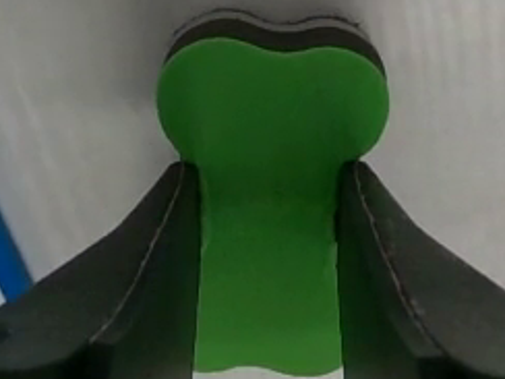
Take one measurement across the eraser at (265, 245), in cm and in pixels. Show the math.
Actual span: about 6.8 cm
Opposite edges: (260, 368), (276, 26)
Span in the image = sqrt((276 - 260)^2 + (368 - 26)^2) = 342 px
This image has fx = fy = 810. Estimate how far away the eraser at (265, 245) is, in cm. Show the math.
Depth = focal length * actual span / span in the image = 810 * 6.8 / 342 = 16.1 cm
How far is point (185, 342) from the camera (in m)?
0.11
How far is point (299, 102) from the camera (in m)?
0.14
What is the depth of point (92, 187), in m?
0.17
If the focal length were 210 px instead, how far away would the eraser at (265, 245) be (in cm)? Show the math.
Depth = focal length * actual span / span in the image = 210 * 6.8 / 342 = 4.2 cm
